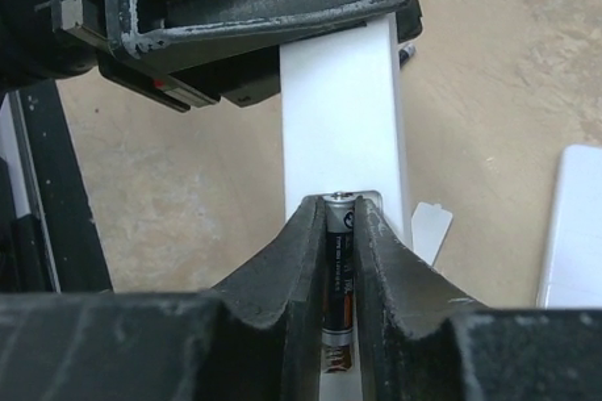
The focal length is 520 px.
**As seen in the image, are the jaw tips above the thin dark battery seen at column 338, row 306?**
Yes.

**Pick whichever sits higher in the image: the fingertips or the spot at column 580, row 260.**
The fingertips.

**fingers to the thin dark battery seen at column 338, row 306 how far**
2.7 cm.

